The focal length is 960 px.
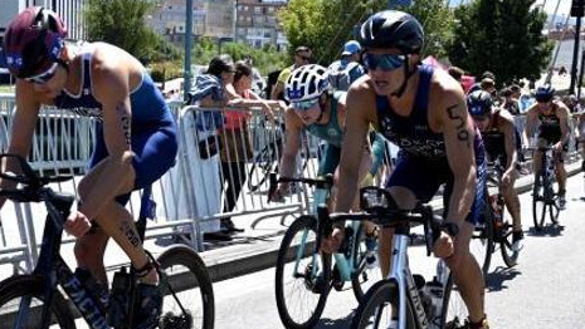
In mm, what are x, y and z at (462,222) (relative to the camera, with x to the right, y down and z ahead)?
(815, 283, 4646)

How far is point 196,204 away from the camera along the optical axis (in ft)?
30.1

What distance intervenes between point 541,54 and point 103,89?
75.8m

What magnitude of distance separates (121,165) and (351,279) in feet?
11.0

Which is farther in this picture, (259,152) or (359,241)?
(259,152)

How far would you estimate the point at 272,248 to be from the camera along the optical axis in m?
9.38

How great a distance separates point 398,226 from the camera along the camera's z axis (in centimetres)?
437

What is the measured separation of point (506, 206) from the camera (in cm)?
1026

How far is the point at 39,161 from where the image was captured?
30.5 feet

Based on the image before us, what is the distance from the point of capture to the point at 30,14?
3992mm

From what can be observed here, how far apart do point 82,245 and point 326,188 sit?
3016 mm

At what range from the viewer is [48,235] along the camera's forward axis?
13.4ft

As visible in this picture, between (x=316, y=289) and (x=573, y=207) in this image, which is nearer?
(x=316, y=289)

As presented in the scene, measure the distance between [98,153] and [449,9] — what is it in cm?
6280

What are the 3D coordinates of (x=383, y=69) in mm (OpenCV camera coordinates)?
(414, -435, 4444)

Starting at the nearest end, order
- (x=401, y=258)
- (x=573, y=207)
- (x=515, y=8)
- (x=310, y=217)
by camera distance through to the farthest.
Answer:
(x=401, y=258) → (x=310, y=217) → (x=573, y=207) → (x=515, y=8)

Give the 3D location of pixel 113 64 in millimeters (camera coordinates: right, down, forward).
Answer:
(-796, -446, 4241)

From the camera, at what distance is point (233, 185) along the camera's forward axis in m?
10.1

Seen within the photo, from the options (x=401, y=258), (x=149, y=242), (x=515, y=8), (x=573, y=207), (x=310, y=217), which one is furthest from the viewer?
(x=515, y=8)

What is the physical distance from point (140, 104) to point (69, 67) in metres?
0.59

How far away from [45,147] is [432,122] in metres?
6.37

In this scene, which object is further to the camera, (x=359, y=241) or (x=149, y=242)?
(x=149, y=242)

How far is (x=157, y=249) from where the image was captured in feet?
30.0
